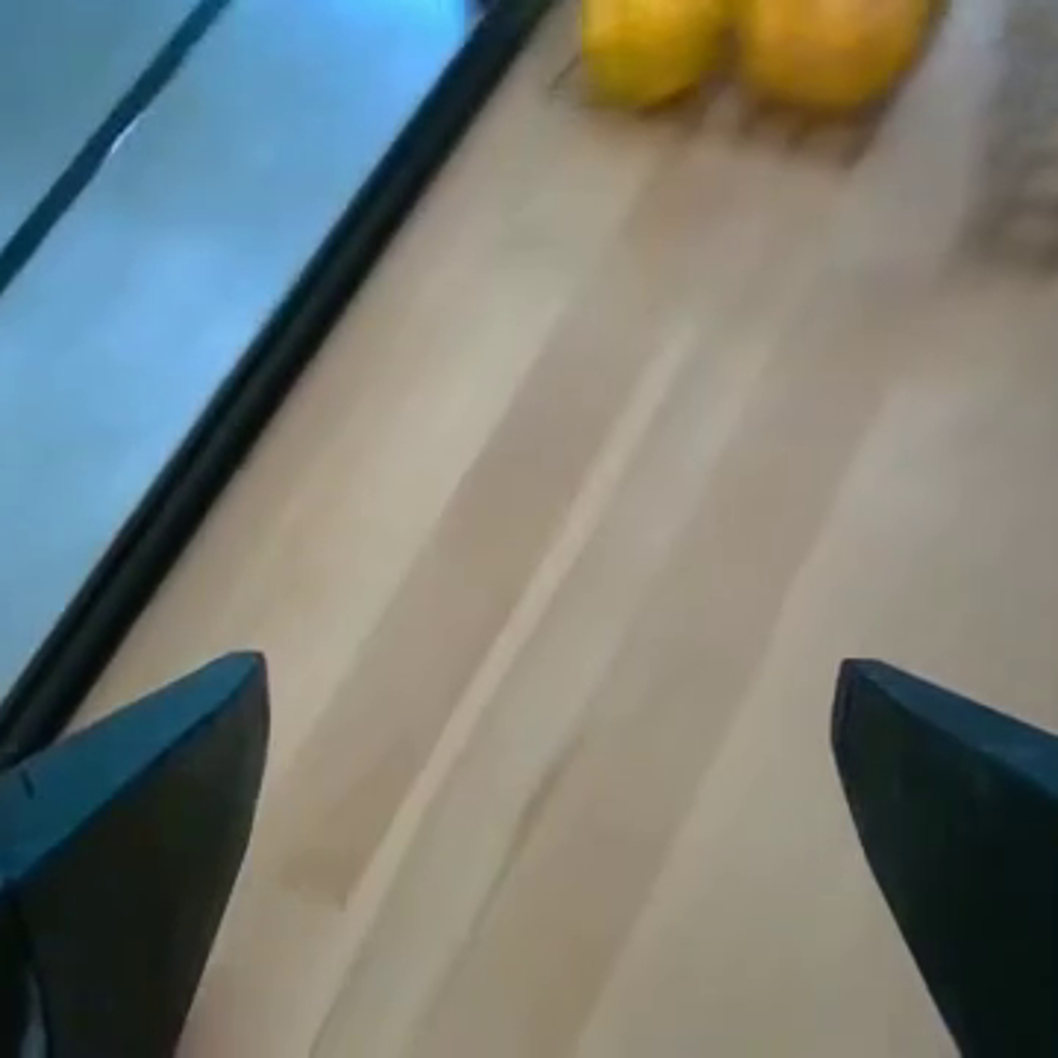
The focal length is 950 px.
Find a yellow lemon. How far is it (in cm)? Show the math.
Position in the image: (830, 48)
Edges: (742, 55), (918, 55)
Apparent size = 918 - 742 = 176 px
Physical size ≈ 7.6 cm
Depth = focal length * physical size / apparent size = 950 * 7.6 / 176 = 41.0 cm
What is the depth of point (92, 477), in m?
1.494
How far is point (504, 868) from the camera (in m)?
0.335
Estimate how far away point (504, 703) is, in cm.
35.8
